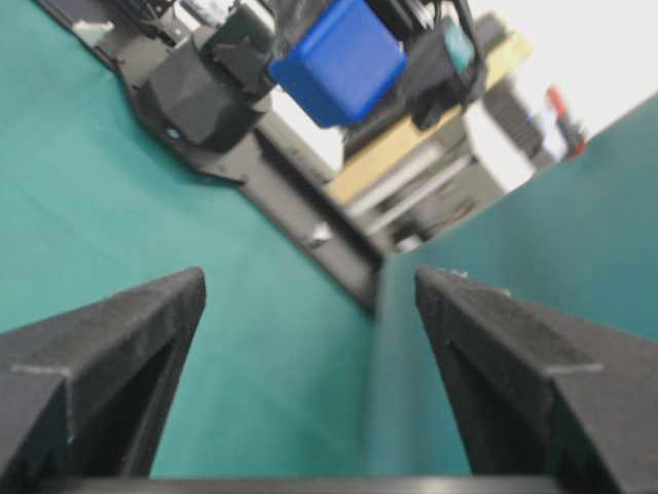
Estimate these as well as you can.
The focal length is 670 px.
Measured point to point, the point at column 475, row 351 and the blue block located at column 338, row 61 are 18.6 cm apart.
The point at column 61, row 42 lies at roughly 64.9 cm from the camera.
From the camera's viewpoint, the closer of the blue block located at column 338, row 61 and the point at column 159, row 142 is the blue block located at column 338, row 61.
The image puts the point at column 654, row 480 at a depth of 6.9 cm.
